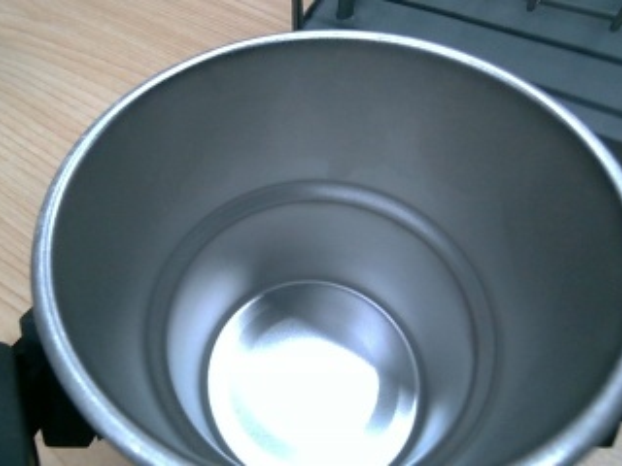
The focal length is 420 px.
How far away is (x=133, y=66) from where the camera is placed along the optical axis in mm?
219

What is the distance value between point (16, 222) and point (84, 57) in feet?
0.378

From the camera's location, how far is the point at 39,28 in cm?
24.3

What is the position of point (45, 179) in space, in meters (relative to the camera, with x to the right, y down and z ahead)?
(-0.115, -0.023, 0.173)

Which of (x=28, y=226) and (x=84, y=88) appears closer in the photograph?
(x=28, y=226)

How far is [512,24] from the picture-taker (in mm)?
191

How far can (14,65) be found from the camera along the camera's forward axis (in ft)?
0.726

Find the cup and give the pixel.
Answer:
(339, 272)

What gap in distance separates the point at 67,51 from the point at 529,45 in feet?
0.774

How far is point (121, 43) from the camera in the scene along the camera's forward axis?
0.761ft

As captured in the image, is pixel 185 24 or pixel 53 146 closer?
pixel 53 146

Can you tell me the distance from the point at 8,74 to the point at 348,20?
0.184m

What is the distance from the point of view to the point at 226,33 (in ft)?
0.774

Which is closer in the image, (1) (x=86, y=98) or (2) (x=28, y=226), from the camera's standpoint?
(2) (x=28, y=226)

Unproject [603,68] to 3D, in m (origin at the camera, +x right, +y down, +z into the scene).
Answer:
(0.114, -0.065, 0.176)

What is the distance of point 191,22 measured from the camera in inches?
9.59

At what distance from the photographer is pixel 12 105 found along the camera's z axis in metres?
0.201

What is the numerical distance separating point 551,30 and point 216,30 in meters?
0.167
